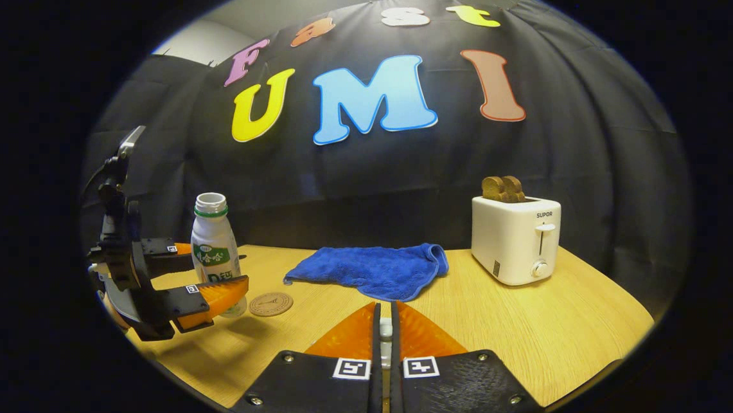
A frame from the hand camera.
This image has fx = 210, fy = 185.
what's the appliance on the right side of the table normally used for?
toasting bread

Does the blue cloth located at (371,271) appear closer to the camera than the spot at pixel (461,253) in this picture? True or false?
True

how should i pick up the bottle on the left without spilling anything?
grip it around the body and keep it upright

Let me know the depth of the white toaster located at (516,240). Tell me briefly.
That's 0.269 meters.

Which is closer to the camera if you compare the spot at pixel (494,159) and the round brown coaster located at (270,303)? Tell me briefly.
The round brown coaster located at (270,303) is in front.

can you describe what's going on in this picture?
a gripper with orange fingers faces a light wooden table, and a second gripper on the left is around a white bottle. a round brown coaster, a crumpled blue cloth and a white toaster are also on the table. behind it all is a black curtain with colorful letters on it.

